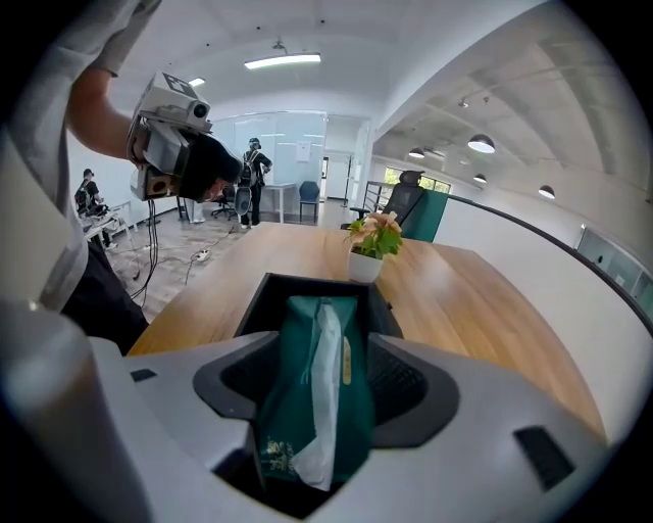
**Where in the image can you see a plant? Not visible? Then just say "none".**
(372, 246)

**Which object has the greater depth, the surface at (267, 209) or the surface at (386, 329)?**
the surface at (267, 209)

**Depth to the surface at (347, 151), please.**
~424 centimeters

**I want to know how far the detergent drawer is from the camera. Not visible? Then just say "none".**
none

